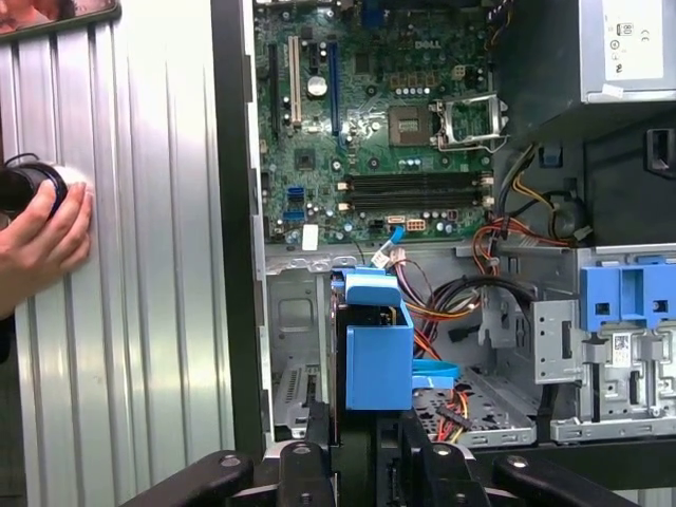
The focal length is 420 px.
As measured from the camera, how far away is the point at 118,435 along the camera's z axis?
0.451m

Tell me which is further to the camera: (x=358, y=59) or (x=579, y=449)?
(x=358, y=59)

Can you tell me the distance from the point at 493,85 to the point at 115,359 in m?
0.496

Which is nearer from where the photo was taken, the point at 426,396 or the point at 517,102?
the point at 426,396

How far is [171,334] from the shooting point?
450 mm

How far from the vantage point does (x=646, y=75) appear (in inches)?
11.79

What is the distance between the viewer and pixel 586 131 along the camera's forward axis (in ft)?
1.248

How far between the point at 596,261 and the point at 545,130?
137mm

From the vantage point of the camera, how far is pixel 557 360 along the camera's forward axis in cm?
30.1

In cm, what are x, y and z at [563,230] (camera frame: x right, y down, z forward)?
(24.3, -3.1, 44.8)

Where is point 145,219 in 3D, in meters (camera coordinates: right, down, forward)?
(-0.207, -0.043, 0.446)

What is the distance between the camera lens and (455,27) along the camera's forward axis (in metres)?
0.430

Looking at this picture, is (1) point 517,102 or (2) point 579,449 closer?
(2) point 579,449

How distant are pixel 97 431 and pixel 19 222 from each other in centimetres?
23.4

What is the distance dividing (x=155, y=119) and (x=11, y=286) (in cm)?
22.0

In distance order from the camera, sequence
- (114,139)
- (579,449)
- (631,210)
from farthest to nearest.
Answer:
(114,139), (631,210), (579,449)

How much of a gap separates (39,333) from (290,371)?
27.3 centimetres

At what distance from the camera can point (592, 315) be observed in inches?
11.50

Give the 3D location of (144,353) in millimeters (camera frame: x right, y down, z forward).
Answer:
(-211, 103, 452)

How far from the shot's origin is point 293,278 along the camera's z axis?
0.448 metres

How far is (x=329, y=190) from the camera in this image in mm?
431

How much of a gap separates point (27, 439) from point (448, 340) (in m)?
0.467

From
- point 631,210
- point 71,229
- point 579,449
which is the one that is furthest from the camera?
point 71,229
